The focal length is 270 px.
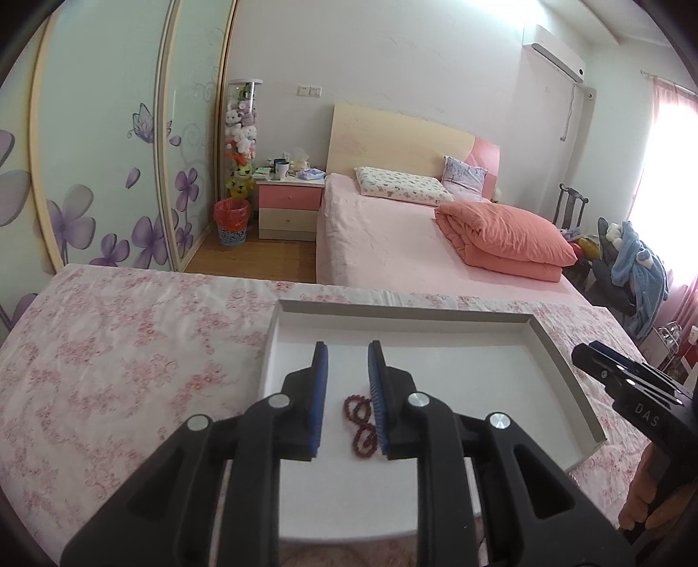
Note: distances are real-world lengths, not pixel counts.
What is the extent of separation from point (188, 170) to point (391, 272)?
140.7cm

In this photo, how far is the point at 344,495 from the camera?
0.481ft

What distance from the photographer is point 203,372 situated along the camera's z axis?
0.211 metres

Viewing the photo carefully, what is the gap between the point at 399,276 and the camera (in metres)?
0.987

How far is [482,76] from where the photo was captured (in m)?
1.573

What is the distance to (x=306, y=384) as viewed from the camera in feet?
0.285

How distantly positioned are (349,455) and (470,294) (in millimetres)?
939

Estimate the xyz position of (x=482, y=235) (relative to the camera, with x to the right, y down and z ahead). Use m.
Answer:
(0.574, -0.211, 1.029)

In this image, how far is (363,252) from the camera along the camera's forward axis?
1084 mm

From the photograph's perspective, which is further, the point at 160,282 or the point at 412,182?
the point at 412,182

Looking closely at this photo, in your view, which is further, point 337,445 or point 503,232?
point 503,232

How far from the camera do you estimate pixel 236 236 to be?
176.8 cm

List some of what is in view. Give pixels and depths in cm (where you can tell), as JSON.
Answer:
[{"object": "white tray", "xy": [562, 370], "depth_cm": 23.5}, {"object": "dark red bead bracelet", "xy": [360, 419]}]

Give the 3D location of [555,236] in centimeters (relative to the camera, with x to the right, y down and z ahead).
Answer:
(109.1, -25.5, 108.3)

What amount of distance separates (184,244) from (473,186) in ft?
7.298

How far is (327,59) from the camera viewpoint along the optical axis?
1.484 meters

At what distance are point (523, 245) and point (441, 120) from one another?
142.7cm

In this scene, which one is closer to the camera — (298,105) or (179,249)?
(179,249)
